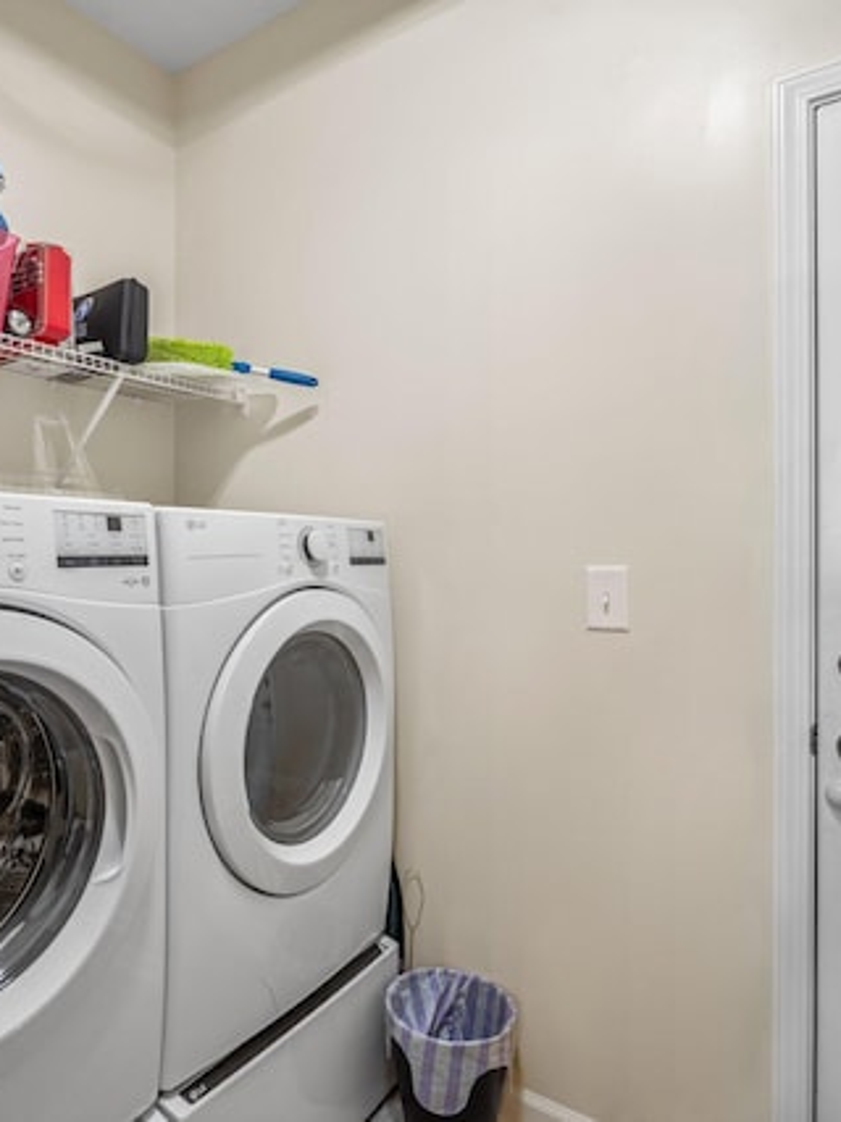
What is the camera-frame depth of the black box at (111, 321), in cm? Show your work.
Edges: (127, 277), (127, 365)
True span across the view ~ 19.4 cm
Span in the image = 365 - 277 = 88 px
Focal length ~ 730 px
Depth = focal length * true span / span in the image = 730 * 19.4 / 88 = 160.9 cm
